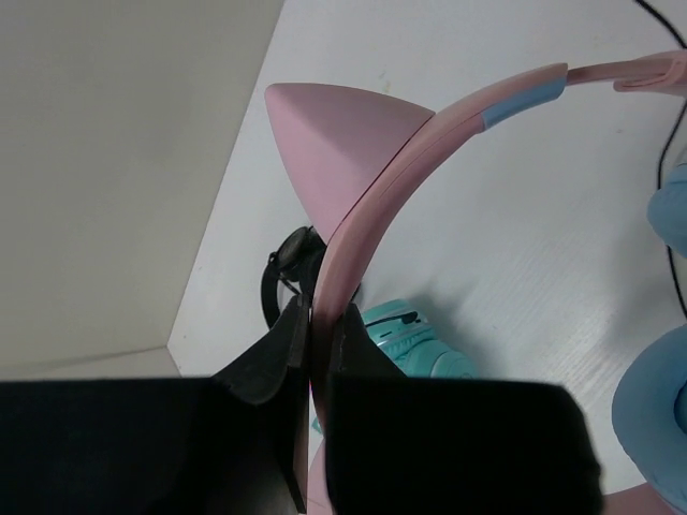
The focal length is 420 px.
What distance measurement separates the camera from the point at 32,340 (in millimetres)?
674

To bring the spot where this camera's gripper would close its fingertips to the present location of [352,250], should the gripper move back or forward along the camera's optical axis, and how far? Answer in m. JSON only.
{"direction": "back", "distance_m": 0.031}

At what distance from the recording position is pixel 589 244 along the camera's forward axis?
0.327 m

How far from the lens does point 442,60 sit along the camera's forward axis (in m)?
0.421

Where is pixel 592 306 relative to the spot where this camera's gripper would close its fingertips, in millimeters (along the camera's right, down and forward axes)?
(199, 18, 176)

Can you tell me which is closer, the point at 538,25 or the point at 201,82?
the point at 538,25

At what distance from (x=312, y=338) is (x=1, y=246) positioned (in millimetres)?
638

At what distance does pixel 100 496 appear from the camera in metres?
0.029

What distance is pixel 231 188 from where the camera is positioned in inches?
27.35

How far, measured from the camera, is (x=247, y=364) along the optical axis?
86 mm

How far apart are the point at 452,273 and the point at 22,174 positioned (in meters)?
0.539

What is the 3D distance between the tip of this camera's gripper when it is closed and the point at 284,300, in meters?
0.446

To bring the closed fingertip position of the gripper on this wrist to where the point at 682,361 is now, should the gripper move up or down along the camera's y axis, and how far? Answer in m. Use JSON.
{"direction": "down", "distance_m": 0.021}

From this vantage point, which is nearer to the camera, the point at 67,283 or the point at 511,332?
the point at 511,332

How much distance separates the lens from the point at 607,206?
1.047 ft

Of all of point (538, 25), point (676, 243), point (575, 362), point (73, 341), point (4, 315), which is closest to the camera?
point (676, 243)

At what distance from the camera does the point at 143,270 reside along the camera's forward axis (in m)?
0.724

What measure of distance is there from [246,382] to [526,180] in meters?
0.348

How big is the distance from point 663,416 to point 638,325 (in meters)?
0.183

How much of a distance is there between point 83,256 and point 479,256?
1.911 feet

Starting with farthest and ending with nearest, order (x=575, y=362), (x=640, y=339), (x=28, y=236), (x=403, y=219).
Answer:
(x=28, y=236) → (x=403, y=219) → (x=575, y=362) → (x=640, y=339)

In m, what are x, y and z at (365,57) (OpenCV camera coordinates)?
(0.026, -0.241, 0.495)

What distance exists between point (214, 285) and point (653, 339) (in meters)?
0.619

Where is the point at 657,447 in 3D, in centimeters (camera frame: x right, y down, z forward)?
(11.1, 6.6, 14.7)

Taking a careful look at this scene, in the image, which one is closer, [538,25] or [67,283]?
[538,25]

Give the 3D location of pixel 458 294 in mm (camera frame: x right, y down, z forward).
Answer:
(111, 32, 405)

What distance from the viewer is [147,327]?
805 mm
